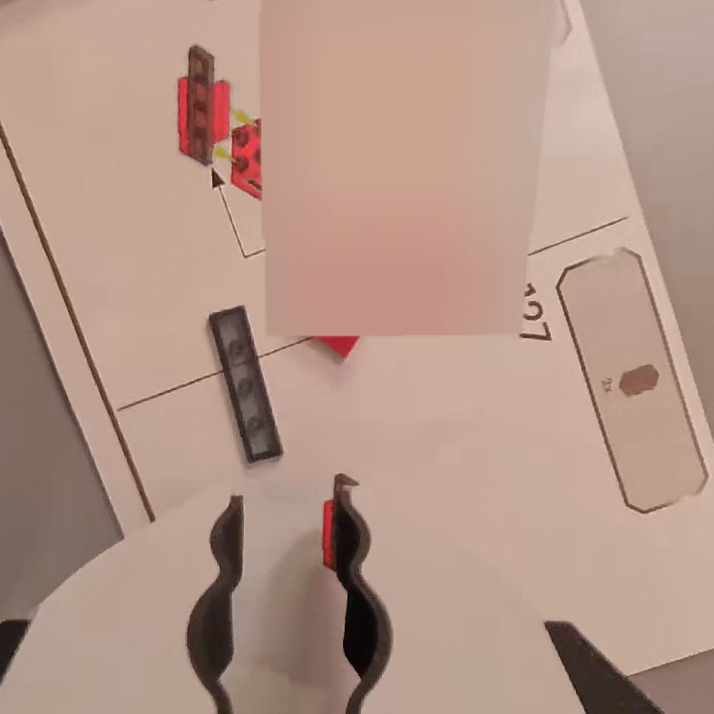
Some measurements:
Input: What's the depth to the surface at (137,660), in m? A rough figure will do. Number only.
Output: 0.08
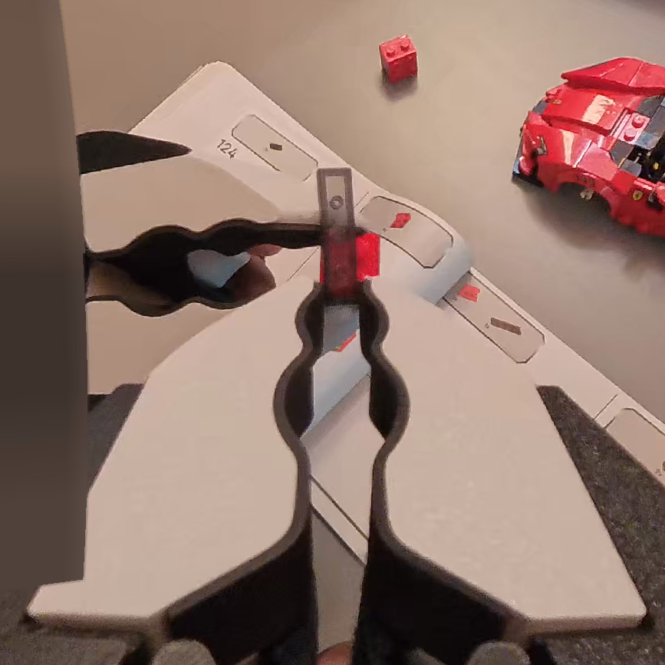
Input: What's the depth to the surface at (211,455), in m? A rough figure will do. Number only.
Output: 0.08
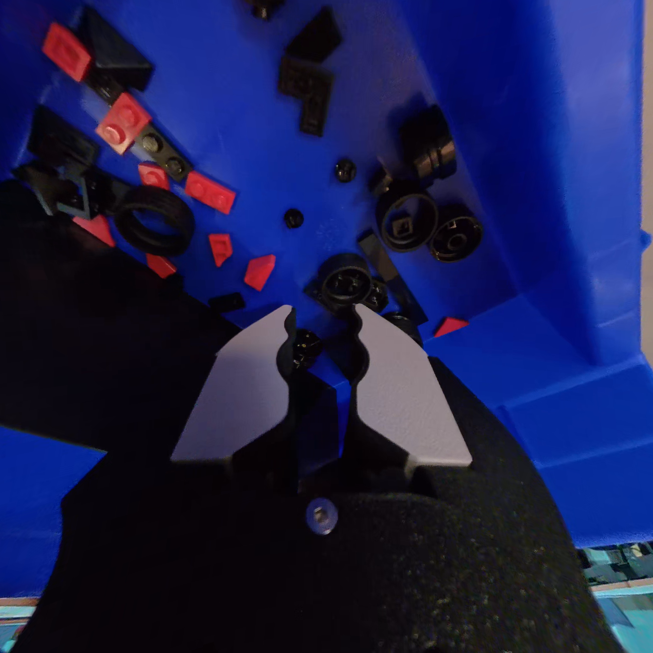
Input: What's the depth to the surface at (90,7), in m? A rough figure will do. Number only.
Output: 0.07
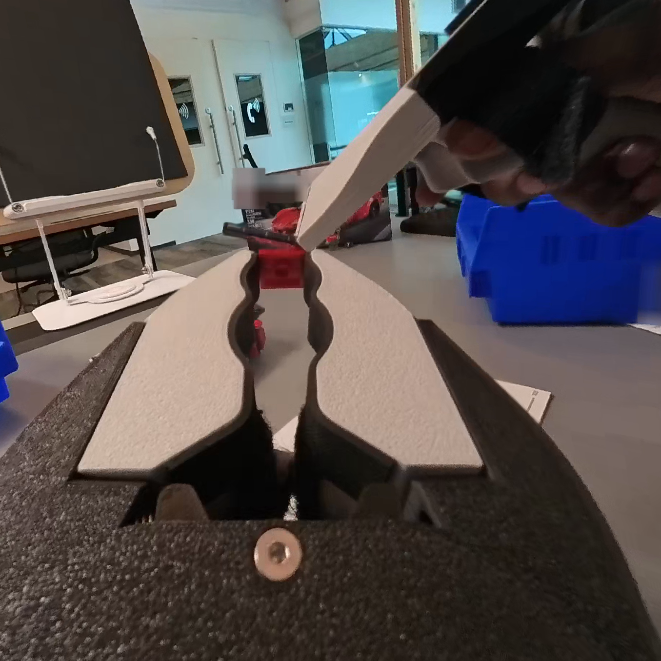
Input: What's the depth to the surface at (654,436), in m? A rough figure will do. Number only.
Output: 0.24
